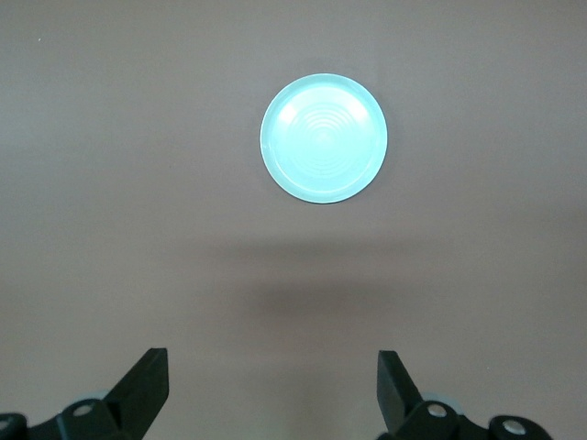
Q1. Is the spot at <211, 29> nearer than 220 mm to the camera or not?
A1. No

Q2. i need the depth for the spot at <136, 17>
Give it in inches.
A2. The camera is 20.3 in from the spot at <136, 17>.

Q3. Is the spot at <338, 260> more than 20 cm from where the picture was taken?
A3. Yes

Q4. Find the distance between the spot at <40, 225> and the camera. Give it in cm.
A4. Somewhere near 58.1 cm.

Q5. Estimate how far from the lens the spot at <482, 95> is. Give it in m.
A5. It's about 0.505 m away.

